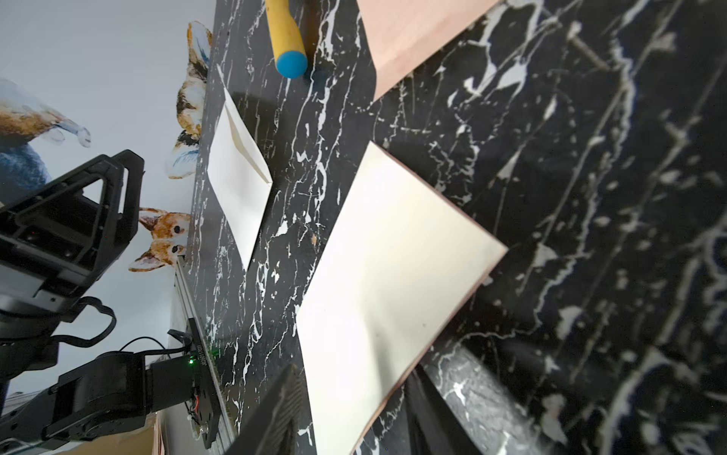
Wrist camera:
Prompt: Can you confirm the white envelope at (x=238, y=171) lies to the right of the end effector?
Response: No.

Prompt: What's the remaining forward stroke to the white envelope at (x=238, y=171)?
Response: Approx. 243 mm.

